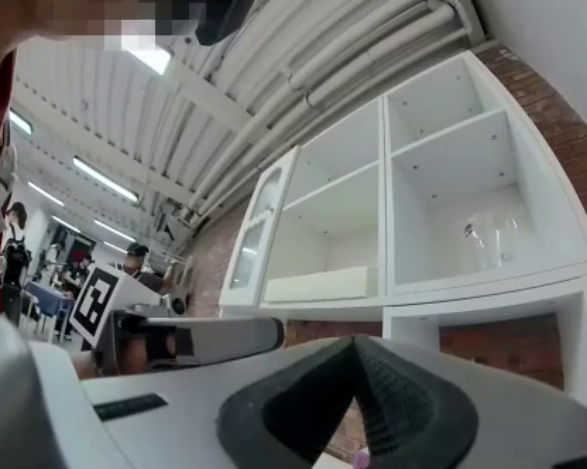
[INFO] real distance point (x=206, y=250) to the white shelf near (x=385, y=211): 112.4 inches.
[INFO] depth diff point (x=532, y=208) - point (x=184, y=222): -130.9 inches.
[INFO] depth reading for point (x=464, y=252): 16.2 inches.
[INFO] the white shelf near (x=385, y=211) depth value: 14.7 inches.
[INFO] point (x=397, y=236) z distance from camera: 13.5 inches.
